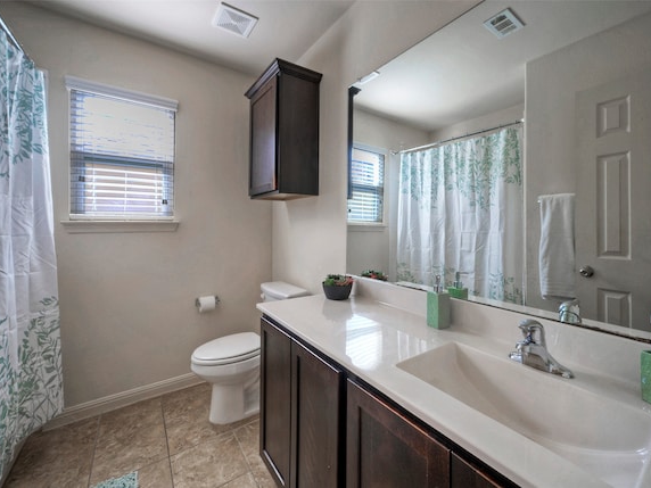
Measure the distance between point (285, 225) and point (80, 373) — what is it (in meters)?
1.70

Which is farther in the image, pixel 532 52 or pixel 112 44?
pixel 112 44

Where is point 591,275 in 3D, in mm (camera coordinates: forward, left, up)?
(812, -775, -92)

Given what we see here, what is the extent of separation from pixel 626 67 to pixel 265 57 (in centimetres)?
217

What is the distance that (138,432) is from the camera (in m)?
1.79

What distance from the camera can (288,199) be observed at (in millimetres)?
2342

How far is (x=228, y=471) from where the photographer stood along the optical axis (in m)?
1.49

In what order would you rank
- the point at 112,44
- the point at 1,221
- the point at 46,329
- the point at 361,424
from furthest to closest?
1. the point at 112,44
2. the point at 46,329
3. the point at 1,221
4. the point at 361,424

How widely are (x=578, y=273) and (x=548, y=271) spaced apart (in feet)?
0.26

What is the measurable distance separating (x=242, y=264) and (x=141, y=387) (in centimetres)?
113

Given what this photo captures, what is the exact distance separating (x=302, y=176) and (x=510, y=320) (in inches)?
55.9

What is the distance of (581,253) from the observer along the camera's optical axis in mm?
831

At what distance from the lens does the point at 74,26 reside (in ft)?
6.11

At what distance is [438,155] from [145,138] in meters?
2.00

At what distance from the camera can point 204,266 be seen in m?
2.33

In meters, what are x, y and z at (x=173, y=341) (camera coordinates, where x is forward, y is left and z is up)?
(2.23, 1.16, -0.75)

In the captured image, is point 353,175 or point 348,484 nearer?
point 348,484

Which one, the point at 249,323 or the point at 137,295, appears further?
the point at 249,323

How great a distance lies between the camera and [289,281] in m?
2.37

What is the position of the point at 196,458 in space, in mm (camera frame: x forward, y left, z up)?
(1577, 697, -1166)

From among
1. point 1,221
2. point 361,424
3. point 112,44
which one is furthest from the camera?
point 112,44

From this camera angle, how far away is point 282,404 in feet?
4.03

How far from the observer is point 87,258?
193 cm
